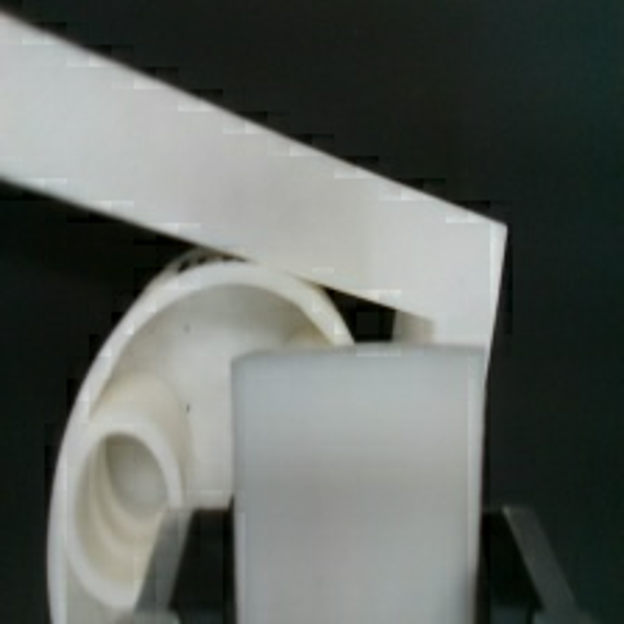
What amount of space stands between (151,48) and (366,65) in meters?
0.069

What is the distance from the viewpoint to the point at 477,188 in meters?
0.165

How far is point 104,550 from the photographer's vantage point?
13.7 centimetres

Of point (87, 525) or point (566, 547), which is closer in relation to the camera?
point (87, 525)

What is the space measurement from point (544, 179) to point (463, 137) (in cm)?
3.6

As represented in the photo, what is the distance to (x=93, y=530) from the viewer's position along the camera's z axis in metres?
0.135

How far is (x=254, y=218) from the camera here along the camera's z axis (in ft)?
0.393

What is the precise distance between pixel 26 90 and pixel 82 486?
63 millimetres

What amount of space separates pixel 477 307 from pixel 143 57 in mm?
112

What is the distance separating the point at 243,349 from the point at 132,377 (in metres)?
0.034

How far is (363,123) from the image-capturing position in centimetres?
15.3

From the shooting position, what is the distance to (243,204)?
119mm

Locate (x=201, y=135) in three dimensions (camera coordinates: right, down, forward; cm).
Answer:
(-3.0, -2.5, 11.4)

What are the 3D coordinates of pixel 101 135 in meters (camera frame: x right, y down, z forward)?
(-0.053, -0.024, 0.109)

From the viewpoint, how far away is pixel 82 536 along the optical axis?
0.130 metres

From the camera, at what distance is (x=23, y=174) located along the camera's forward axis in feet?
0.349

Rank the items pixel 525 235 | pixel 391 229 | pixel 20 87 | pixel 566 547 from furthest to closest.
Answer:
pixel 566 547, pixel 525 235, pixel 391 229, pixel 20 87

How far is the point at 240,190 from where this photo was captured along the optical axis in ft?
0.387

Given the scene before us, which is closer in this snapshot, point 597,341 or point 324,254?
point 324,254

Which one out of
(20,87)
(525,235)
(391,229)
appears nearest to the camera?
(20,87)

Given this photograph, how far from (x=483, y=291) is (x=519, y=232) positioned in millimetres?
45

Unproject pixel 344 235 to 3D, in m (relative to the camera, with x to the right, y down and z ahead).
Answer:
(0.008, -0.012, 0.126)
